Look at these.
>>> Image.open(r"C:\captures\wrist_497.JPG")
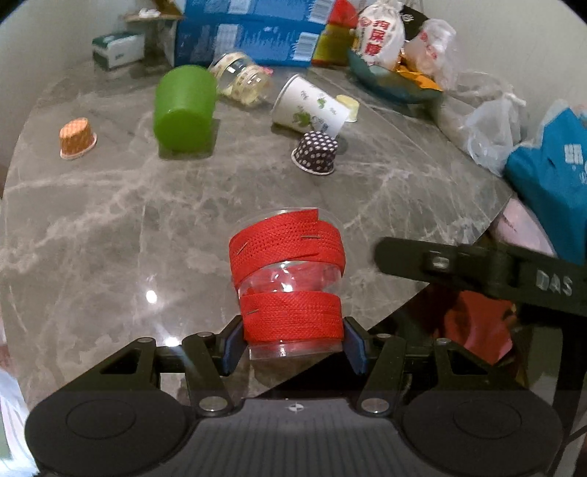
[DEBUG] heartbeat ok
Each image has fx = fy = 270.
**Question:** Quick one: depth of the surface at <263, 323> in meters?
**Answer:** 0.124 metres.

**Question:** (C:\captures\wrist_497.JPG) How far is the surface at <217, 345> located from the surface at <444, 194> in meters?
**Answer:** 0.361 metres.

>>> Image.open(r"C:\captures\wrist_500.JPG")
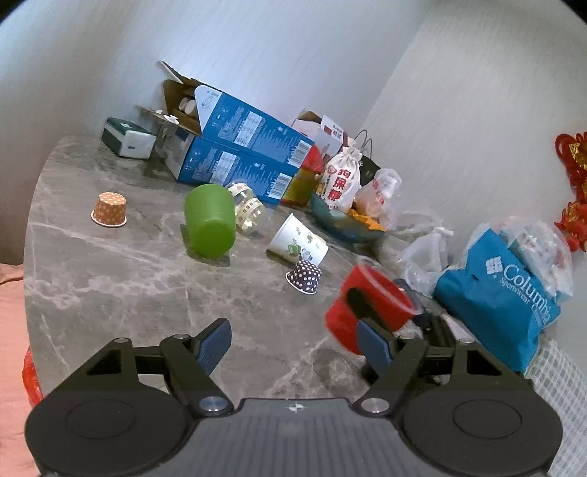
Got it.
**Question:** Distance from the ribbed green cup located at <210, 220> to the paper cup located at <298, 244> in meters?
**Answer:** 0.149 metres.

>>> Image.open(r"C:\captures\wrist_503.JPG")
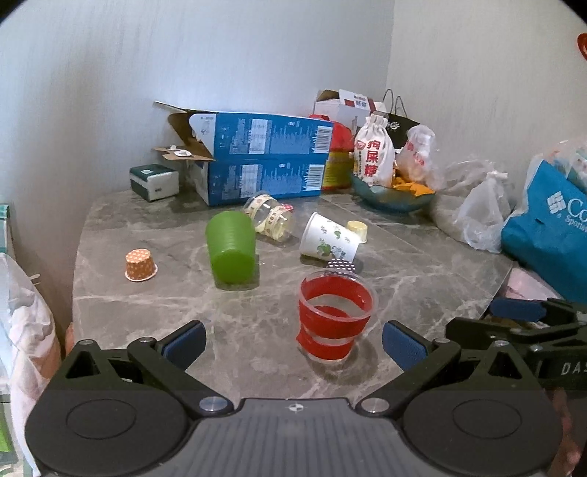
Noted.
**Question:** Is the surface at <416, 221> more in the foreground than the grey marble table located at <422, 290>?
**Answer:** Nope.

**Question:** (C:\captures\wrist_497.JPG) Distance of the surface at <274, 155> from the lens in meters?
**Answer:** 0.279 metres.

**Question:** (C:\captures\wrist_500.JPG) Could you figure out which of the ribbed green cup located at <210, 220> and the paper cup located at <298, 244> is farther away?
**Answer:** The paper cup.

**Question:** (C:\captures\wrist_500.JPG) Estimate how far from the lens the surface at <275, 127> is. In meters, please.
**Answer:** 0.575 metres.

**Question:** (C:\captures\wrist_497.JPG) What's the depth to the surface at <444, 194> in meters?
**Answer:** 0.337 metres.

